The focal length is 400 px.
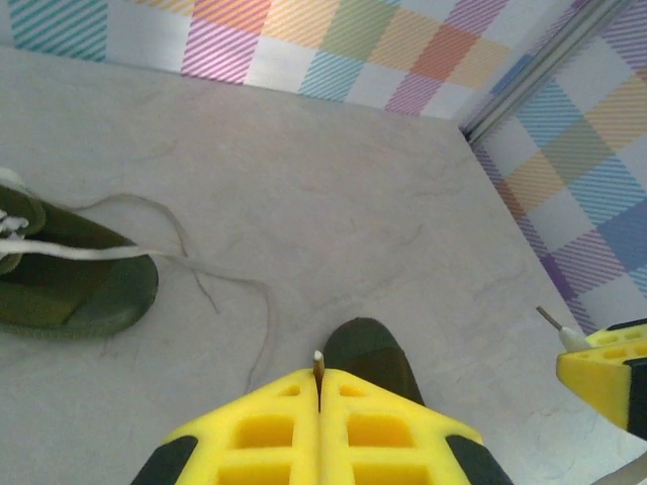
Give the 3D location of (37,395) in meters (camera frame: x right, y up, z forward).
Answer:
(-0.199, -0.108, 0.279)

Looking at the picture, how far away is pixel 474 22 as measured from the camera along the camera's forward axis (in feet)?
1.987

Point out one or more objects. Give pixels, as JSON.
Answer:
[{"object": "tiny white nub", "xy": [317, 357]}]

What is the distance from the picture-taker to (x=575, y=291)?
2.286 ft

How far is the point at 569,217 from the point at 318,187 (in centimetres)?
48.3

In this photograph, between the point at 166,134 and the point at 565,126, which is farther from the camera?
the point at 565,126

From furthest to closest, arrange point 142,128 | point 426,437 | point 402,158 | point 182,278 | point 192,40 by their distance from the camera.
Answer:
1. point 402,158
2. point 192,40
3. point 142,128
4. point 182,278
5. point 426,437

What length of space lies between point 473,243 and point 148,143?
477mm

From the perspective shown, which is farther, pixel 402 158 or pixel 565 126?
pixel 565 126

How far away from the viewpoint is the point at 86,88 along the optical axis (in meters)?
0.440

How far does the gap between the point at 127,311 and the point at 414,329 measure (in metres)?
0.313

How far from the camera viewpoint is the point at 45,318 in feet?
0.900

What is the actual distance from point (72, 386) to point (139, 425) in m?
0.057

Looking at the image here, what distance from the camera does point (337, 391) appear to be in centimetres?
8.0

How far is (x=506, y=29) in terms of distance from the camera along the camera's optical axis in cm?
64.0

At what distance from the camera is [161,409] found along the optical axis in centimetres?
30.9

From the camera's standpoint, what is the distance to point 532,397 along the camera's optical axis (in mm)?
496

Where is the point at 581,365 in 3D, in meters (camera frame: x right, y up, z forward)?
(0.140, -0.064, 0.208)
